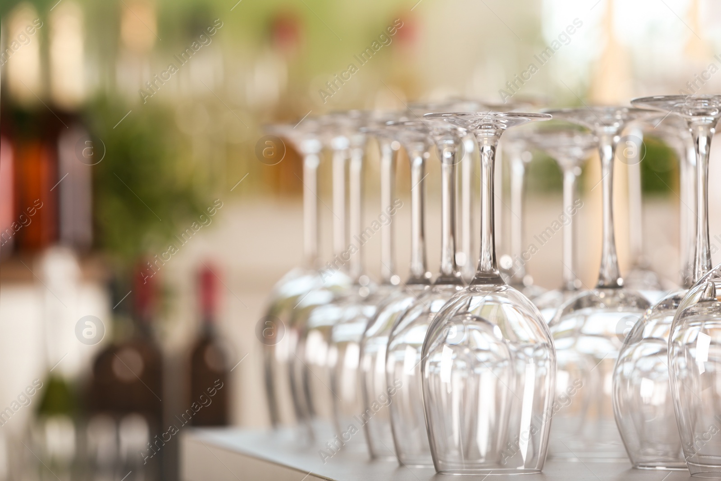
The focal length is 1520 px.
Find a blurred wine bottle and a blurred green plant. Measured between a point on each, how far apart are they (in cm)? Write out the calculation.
Blurred wine bottle: pixel (209, 359), depth ≈ 257.8 cm
Blurred green plant: pixel (142, 179), depth ≈ 259.3 cm
Gap in the image plane ≈ 32.7 cm
Depth gap = 259.3 - 257.8 = 1.5 cm
Straight-line distance = √(gap in the image plane² + depth gap²) = √(32.7² + 1.5²) = 32.7 cm
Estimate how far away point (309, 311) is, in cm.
160.9
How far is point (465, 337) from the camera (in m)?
1.293
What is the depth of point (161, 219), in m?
2.604
